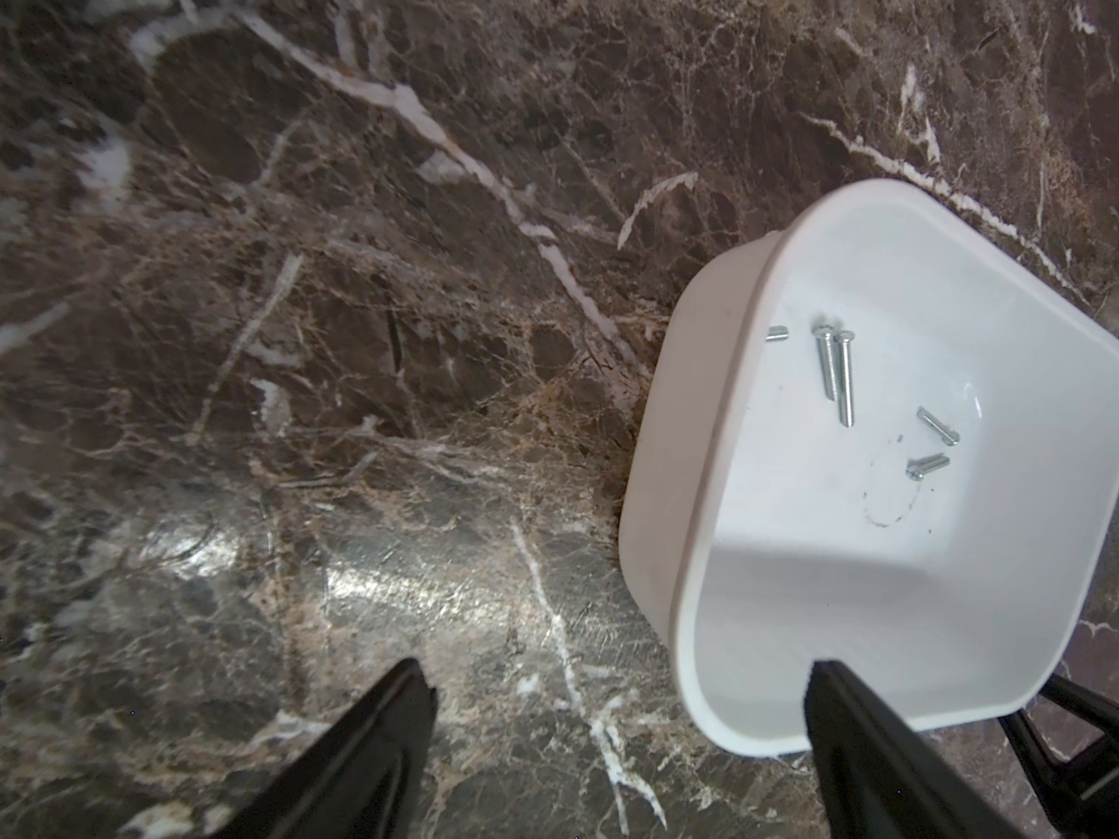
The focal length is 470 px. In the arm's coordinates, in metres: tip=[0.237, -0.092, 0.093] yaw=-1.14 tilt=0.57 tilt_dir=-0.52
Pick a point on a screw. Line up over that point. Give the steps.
Screw: pixel (824, 333)
Spot straight below the gripper: (515, 538)
Offset right in the image ~ 0.138 m
Offset up in the image ~ 0.068 m
Image right, in the arm's axes = (cos(yaw), sin(yaw)) = (cos(-1.14), sin(-1.14)) = (0.418, -0.909)
Image up, in the arm's axes = (-sin(yaw), cos(yaw)) = (0.909, 0.418)
Move = offset right * image right + offset up * image up = 0.138 * (0.418, -0.909) + 0.068 * (0.909, 0.418) = (0.119, -0.097) m
New position = tip + move = (0.237, -0.092) + (0.119, -0.097) = (0.356, -0.189) m
Distance to move = sqrt(0.119**2 + (-0.097)**2) = 0.154 m
Lined up already (within 0.02 m)? 0.154 >= 0.02, so no
